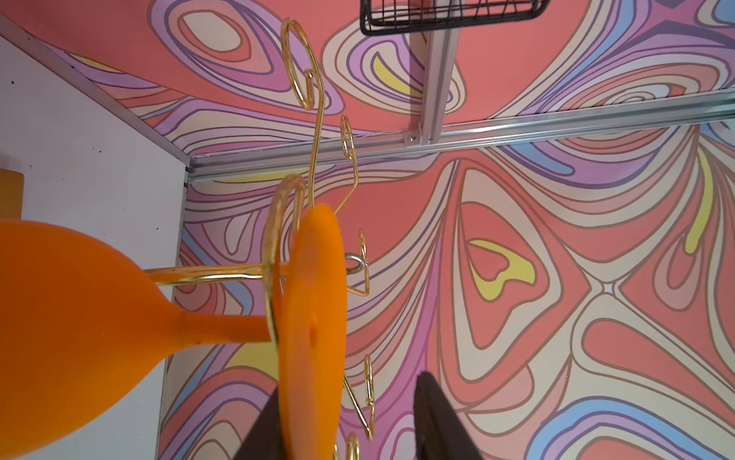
- How far is pixel (x=612, y=168) from where the picture was taken?
- 22 in
- Is pixel (x=112, y=44) more remote from the camera than pixel (x=607, y=58)?
- no
- Determine whether pixel (x=131, y=295) is positioned at a distance of less than 3 in from the camera.
- no
- Who's farther from the camera here, pixel (x=704, y=98) or pixel (x=152, y=24)?
- pixel (x=704, y=98)
- Find the distance between pixel (x=405, y=167) and the camera.
- 24 in
